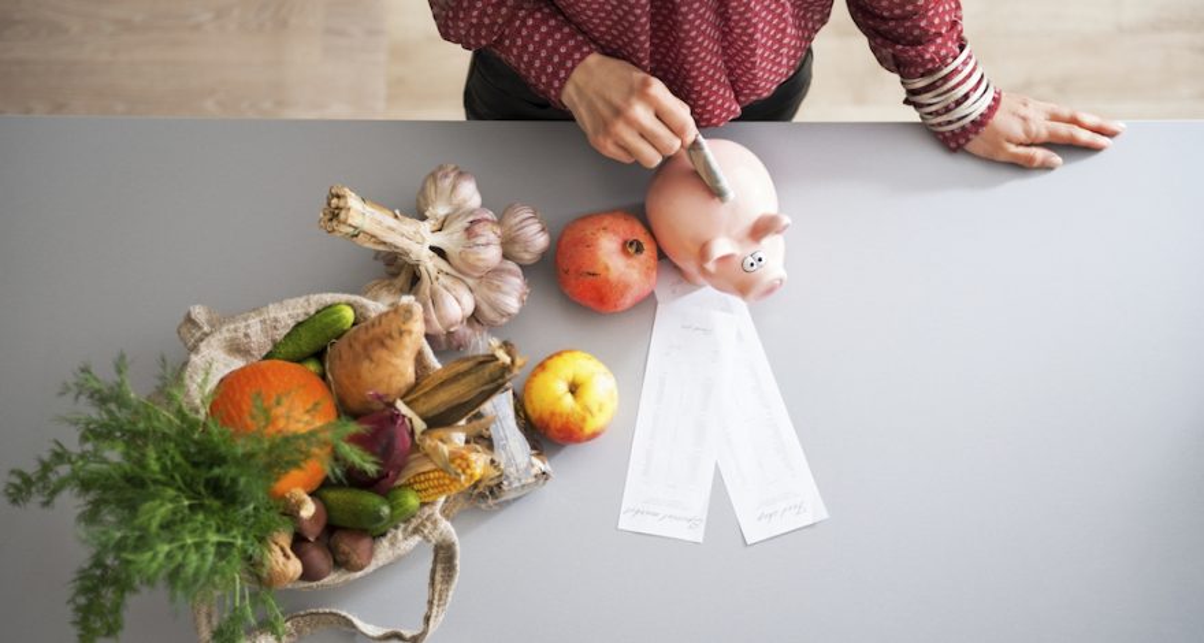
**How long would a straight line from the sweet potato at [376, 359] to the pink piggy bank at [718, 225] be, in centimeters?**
33.6cm

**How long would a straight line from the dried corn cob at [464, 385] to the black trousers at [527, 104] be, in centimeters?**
47.6cm

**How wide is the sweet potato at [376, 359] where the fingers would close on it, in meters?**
0.069m

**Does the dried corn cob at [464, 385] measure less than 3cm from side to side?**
no

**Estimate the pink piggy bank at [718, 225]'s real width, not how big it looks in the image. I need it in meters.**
0.117m

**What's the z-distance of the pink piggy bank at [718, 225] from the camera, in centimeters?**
107.2cm

